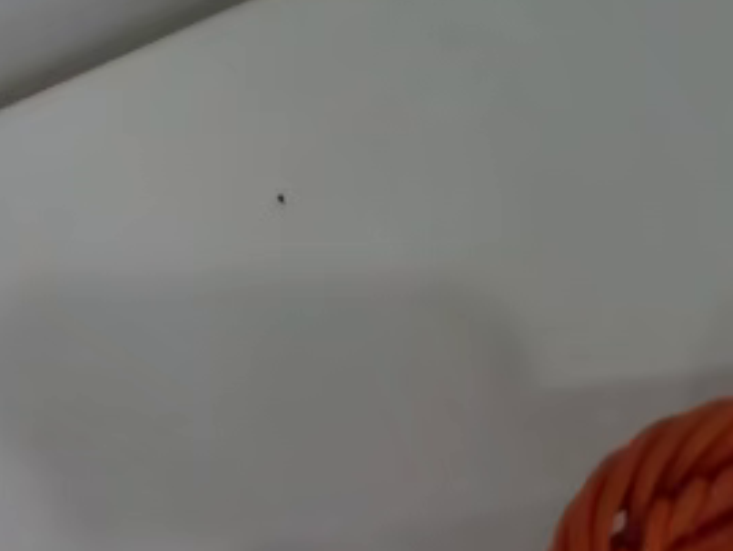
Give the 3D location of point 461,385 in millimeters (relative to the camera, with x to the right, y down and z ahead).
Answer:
(19, 22, 323)

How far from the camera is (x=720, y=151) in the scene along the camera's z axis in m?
0.34

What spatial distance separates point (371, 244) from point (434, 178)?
2.0 centimetres

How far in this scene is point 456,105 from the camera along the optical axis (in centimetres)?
34.9

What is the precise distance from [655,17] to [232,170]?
96mm

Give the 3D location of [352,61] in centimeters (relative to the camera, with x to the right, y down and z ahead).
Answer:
(-0.3, -4.6, 35.5)

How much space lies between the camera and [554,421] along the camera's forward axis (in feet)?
1.05

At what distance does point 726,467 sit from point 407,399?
0.10 m

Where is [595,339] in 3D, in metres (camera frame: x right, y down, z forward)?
(0.045, 0.013, 0.326)

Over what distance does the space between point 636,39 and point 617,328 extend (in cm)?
6.7

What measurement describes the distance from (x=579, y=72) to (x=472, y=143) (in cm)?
2.8

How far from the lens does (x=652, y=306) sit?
328 mm

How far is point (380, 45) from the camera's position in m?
0.36

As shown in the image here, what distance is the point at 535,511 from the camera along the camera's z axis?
12.31 inches

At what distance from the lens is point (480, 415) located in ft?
1.05

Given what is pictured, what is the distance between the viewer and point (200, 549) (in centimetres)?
31.3

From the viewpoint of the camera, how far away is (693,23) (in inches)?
13.95
